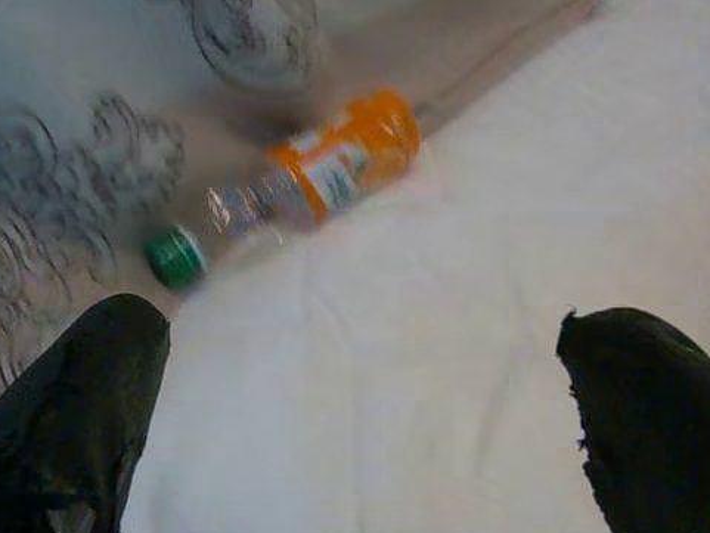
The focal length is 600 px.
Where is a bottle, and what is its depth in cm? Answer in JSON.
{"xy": [335, 164], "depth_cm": 35.4}
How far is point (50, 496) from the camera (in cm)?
6.2
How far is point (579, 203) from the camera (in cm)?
36.2
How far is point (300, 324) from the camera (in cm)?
31.0
